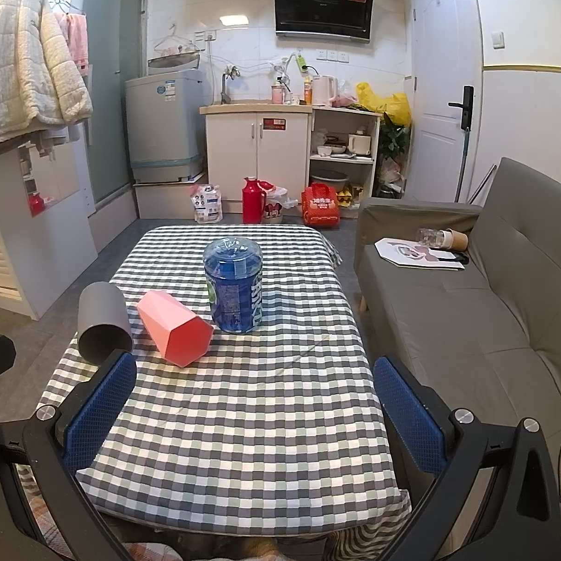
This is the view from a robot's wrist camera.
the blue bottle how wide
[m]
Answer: 0.064 meters
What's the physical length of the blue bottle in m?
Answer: 0.122 meters
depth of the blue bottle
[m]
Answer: 0.321 meters
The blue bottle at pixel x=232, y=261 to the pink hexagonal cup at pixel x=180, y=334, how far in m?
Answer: 0.100 meters
